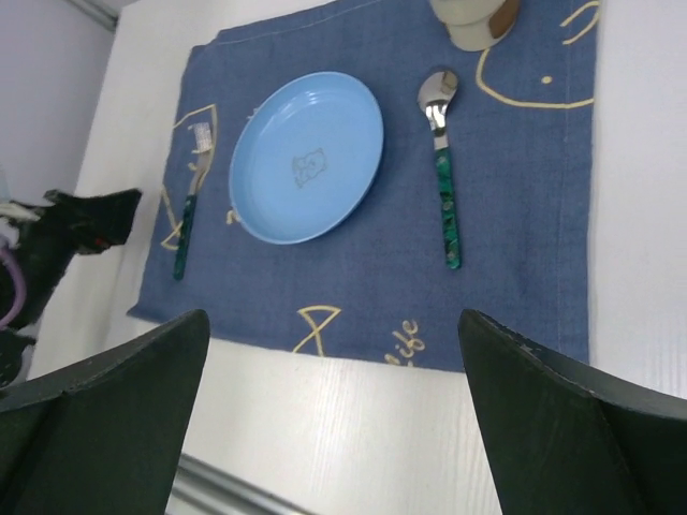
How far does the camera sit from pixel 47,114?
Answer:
76.0 cm.
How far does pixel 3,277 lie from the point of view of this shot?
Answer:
Pixel 3,277 sits about 44.6 cm away.
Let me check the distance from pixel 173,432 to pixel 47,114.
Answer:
87.0 cm or so.
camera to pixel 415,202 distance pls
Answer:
That's 40.0 cm.
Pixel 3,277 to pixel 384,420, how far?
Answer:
Estimated: 42.6 cm.
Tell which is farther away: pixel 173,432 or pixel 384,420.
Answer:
It's pixel 384,420.
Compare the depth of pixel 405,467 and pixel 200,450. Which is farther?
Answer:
Pixel 200,450, I'd say.
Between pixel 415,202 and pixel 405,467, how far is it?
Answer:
Estimated: 23.7 cm.
